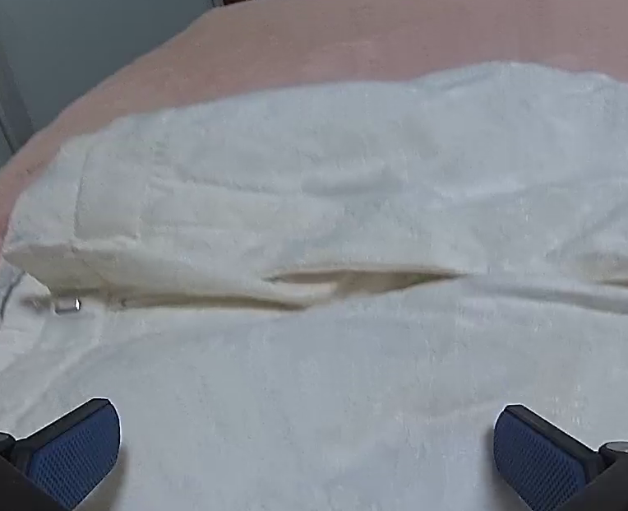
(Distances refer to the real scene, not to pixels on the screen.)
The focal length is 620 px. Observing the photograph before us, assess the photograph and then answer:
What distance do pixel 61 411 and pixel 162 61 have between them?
0.441m

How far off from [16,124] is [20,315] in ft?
2.408

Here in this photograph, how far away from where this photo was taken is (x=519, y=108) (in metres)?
0.277

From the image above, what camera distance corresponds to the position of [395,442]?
0.531ft

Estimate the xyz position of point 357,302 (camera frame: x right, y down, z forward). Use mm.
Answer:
(15, 16, 208)

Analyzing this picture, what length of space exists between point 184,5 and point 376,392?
1380mm

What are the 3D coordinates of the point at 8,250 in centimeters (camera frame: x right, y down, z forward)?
(-13.9, -0.3, 25.6)

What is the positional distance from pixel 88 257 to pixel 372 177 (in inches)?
4.86

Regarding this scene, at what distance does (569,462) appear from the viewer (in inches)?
4.09

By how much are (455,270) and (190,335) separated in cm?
9.6

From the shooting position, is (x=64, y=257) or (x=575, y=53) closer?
(x=64, y=257)

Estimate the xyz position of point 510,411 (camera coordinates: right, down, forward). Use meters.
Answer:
(0.047, 0.037, 0.138)

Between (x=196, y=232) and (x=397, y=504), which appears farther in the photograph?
(x=196, y=232)

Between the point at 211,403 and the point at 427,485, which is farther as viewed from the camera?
the point at 211,403

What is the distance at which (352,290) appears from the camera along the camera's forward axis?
22.0 cm

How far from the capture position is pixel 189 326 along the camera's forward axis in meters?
0.221

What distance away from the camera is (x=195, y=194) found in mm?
260

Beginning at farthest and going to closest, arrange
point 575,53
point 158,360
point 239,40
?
point 239,40 → point 575,53 → point 158,360

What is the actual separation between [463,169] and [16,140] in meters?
0.822

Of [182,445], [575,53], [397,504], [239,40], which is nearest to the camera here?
[397,504]

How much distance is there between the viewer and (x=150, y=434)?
0.590 feet

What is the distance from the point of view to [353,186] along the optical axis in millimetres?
251

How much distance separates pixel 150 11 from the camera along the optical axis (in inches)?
48.38
